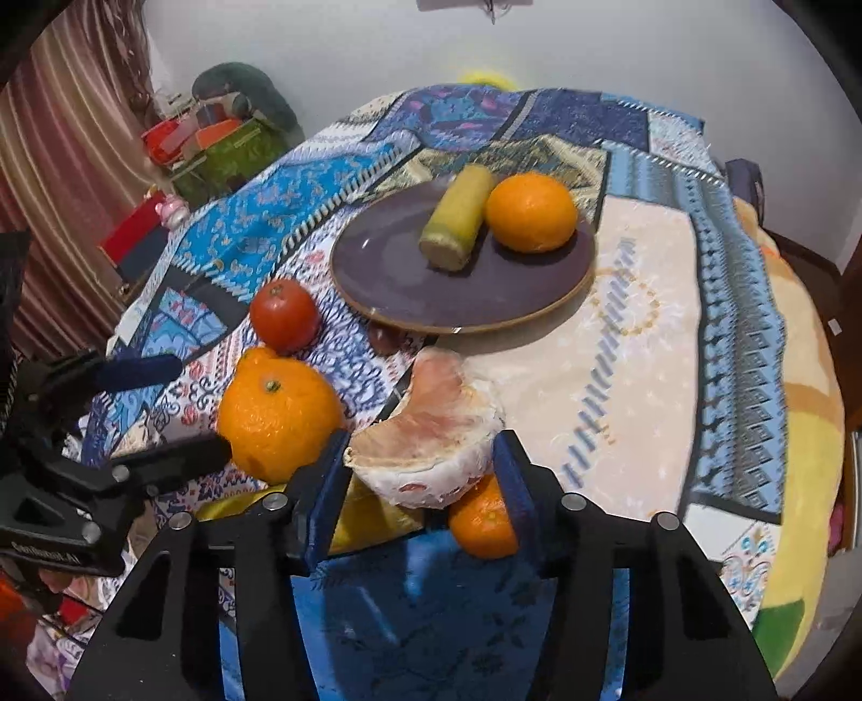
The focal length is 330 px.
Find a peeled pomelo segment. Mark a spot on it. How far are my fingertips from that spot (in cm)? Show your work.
Where the fingertips would meet: at (424, 449), depth ≈ 12.9 cm
Peeled pomelo segment: at (431, 437), depth ≈ 11.1 cm
Forward = object depth - fingertip depth = 11.1 - 12.9 = -1.8 cm
Right of the fingertips ≈ 0.2 cm
Down from the fingertips ≈ -0.9 cm
Distance = √(forward² + right² + down²) = √((-1.8)² + 0.2² + (-0.9)²) = 2.0 cm
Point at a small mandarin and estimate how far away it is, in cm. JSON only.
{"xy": [482, 521], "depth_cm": 11.5}
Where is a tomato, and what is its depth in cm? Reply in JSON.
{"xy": [284, 315], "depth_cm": 19.4}
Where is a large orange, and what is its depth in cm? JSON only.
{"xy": [276, 412], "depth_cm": 13.6}
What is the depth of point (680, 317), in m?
0.171
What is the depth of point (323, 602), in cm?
12.0
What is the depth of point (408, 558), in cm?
13.1
